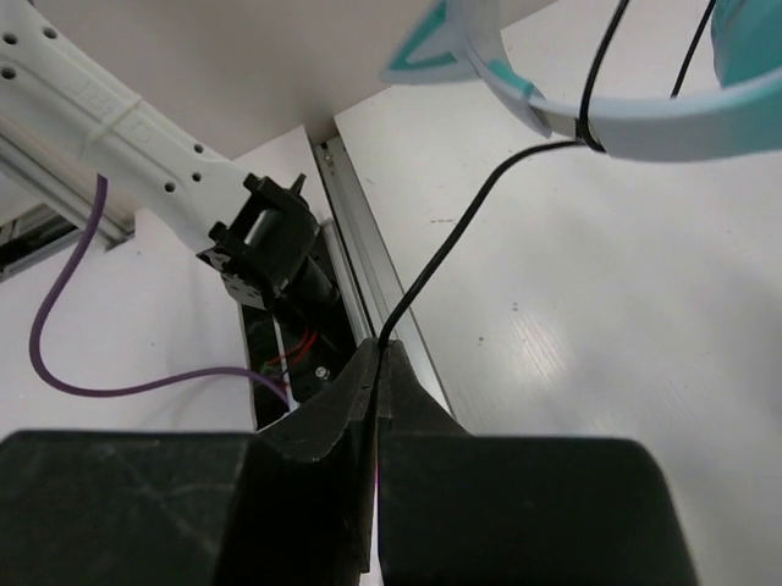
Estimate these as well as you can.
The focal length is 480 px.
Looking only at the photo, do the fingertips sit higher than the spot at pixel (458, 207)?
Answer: no
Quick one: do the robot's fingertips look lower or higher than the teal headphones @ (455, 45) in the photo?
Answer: lower
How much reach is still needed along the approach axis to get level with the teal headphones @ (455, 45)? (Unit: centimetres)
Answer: 11
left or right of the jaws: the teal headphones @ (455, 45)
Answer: right
